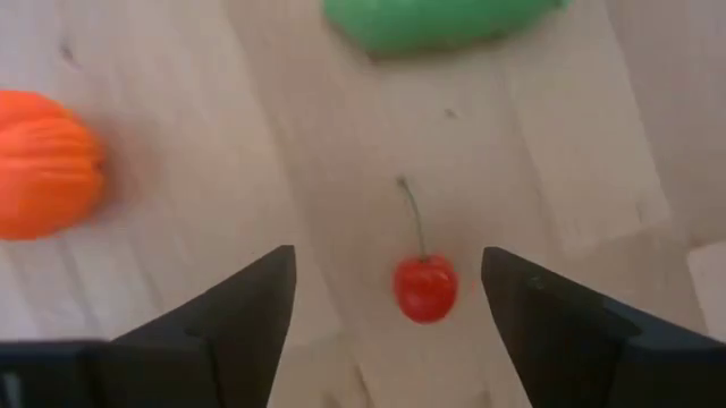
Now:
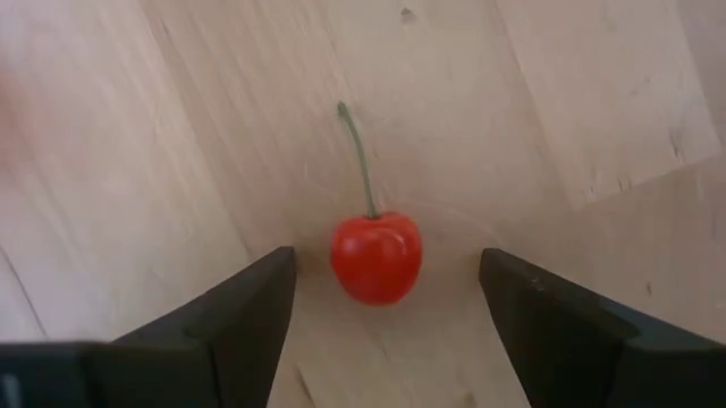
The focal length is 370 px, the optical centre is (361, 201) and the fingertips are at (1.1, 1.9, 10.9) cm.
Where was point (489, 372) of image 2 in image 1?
[501, 373]
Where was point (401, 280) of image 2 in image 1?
[442, 307]
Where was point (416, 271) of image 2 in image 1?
[454, 299]
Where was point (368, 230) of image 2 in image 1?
[420, 270]
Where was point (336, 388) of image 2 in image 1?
[385, 381]
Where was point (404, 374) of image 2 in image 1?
[437, 373]
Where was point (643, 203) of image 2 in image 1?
[615, 256]
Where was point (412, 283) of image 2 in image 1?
[450, 308]
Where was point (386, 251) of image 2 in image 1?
[433, 286]
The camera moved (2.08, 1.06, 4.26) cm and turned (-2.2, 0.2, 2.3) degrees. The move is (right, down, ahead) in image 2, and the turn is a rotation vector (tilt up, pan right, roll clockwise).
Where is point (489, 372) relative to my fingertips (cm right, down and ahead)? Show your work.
Match in image 1: (501, 373)
Lens distortion: small
Corrected for the turn = (501, 373) rotated by (2.2, -0.2, -2.3) degrees = (504, 350)
Shift in y = 350 - 372 = -22 px
Pixels from centre = 350 - 201 = 149 px
Depth = (focal length * move down - pixels from centre * move ahead) / shift = (370 * 1.06 - 149 * 4.26) / (-22) = (392.2 - 634.74) / (-22) = -242.54 / (-22) = 11.0 cm
Right of the camera = (x - centre x) * depth / focal length = (489 - 361) * 11.0 / 370 = 3.8 cm
Down from the camera = (y - centre y) * depth / focal length = (372 - 201) * 11.0 / 370 = 5.1 cm
From the fingertips = (right, down, depth) - fingertips = (3.8, 5.1, 11.0) - (1.1, 1.9, 10.9) = (2.7, 3.2, 0.1) cm
Between the fingers? no
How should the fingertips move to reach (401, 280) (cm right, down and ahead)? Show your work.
Match in image 1: (442, 307)
Lens distortion: small
Corrected for the turn = (442, 307) rotated by (2.2, -0.2, -2.3) degrees = (444, 288)
Shift in x = 444 - 401 = 43 px
Pixels from centre = 444 - 361 = 83 px
Depth = (focal length * move right - pixels from centre * move ahead) / shift = (370 * 2.08 - 83 * 4.26) / 43 = (769.6 - 353.58) / 43 = 416.02 / 43 = 9.7 cm
Right of the camera = (x - centre x) * depth / focal length = (401 - 361) * 9.7 / 370 = 1.0 cm
Down from the camera = (y - centre y) * depth / focal length = (280 - 201) * 9.7 / 370 = 2.1 cm
From the fingertips = (right, down, depth) - fingertips = (1.0, 2.1, 9.7) - (1.1, 1.9, 10.9) = (-0.1, 0.2, -1.2) cm
Between the fingers? yes
